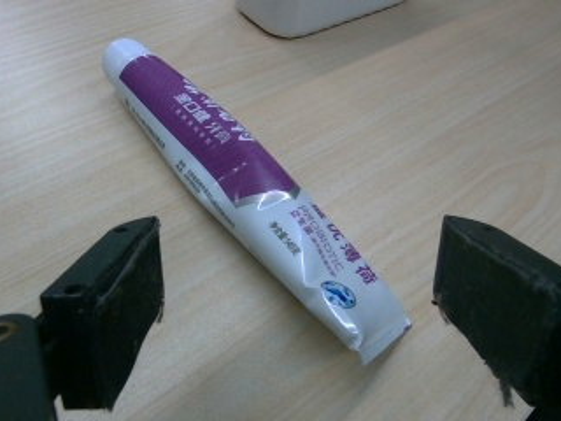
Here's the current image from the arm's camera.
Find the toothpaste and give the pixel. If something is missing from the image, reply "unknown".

(249, 176)

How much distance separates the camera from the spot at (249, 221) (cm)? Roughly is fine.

15

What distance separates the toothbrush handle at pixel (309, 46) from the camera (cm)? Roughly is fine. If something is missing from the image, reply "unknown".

unknown

